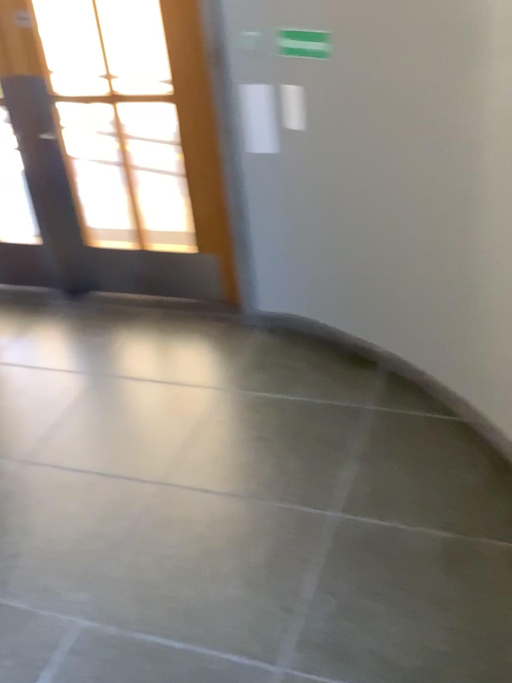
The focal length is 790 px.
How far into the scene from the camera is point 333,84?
3.36 metres

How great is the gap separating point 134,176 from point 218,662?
8.73 ft

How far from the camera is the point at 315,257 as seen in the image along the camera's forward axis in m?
3.95

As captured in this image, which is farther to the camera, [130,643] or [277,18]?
[277,18]

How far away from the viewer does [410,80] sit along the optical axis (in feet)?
9.83

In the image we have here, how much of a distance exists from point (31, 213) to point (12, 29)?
1.07 metres

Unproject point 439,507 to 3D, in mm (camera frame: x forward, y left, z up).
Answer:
(3035, -696, -627)

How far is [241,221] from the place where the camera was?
13.3ft

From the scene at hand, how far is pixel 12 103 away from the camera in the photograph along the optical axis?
430cm

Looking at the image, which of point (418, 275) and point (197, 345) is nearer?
point (418, 275)

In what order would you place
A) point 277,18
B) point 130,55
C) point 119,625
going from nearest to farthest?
point 119,625 → point 277,18 → point 130,55

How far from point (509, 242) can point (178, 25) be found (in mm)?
1993

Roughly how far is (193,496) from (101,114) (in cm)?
217

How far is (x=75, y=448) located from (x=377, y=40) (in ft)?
7.10

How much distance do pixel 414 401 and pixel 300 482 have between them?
0.72 meters

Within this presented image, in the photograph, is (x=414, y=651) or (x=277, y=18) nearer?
(x=414, y=651)

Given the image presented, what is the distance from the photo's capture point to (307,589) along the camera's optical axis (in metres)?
2.78

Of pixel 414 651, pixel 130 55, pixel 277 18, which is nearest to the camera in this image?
pixel 414 651

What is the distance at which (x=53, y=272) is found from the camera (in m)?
4.86

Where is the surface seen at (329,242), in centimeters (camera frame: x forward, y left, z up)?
(382, -36, 48)

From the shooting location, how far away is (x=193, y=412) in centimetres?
371

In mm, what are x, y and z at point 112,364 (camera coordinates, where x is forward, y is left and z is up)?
(4126, 748, -118)

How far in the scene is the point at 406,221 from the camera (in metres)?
3.33
